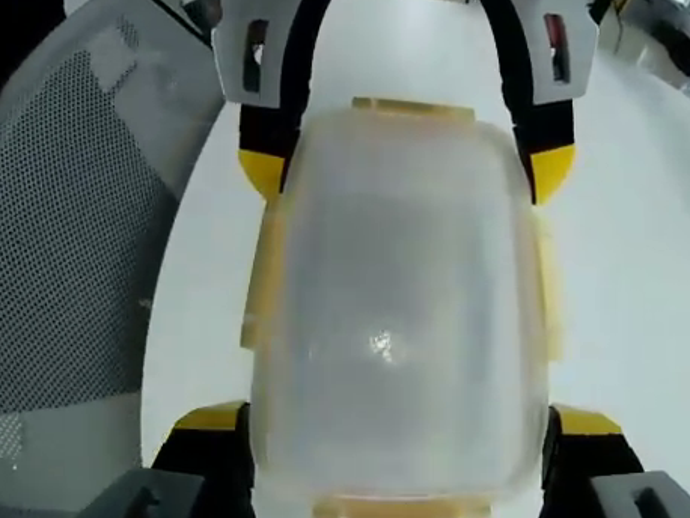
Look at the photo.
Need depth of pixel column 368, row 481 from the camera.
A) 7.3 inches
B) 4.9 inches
B

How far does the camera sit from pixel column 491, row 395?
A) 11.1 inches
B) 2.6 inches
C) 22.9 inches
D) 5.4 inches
D

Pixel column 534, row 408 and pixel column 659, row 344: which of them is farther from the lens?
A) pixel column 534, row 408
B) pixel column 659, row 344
B

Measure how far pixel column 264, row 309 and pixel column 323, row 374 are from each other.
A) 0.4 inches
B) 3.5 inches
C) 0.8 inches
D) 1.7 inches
D

